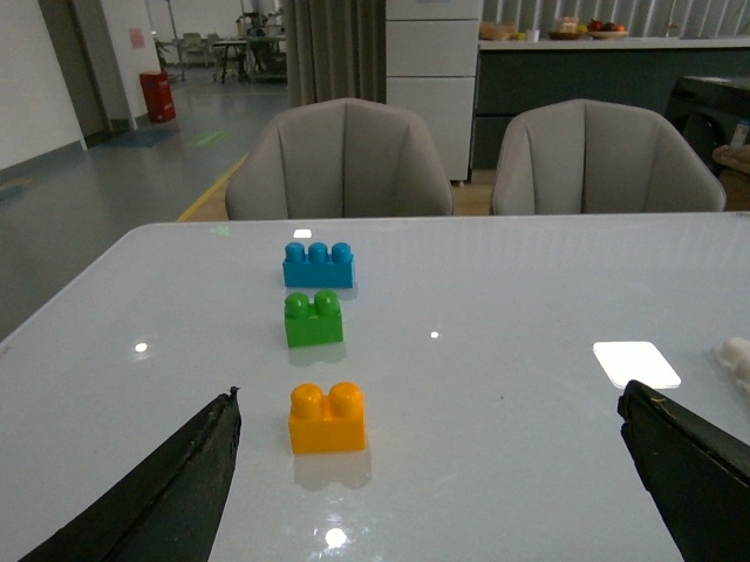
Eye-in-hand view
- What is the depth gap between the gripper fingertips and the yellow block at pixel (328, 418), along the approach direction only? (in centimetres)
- 20.0 cm
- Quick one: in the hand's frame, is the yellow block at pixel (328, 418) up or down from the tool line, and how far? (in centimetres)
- 21.4 cm down
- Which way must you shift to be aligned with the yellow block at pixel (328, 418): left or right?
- Left
